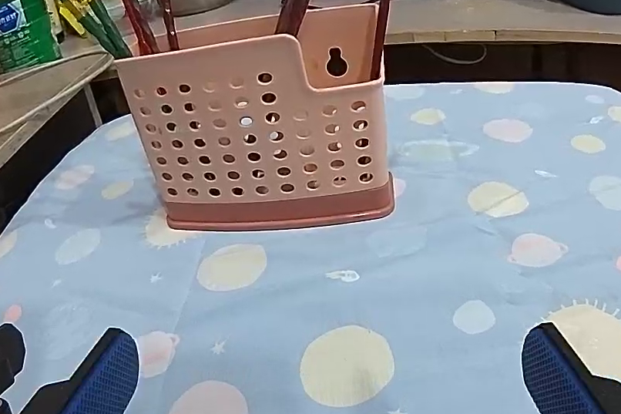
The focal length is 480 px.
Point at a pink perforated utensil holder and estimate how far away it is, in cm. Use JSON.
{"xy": [261, 129], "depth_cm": 31.5}
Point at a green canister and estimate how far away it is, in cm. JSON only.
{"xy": [21, 38], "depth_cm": 66.2}
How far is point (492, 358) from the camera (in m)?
0.241
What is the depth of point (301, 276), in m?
0.312
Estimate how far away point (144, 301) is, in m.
0.311
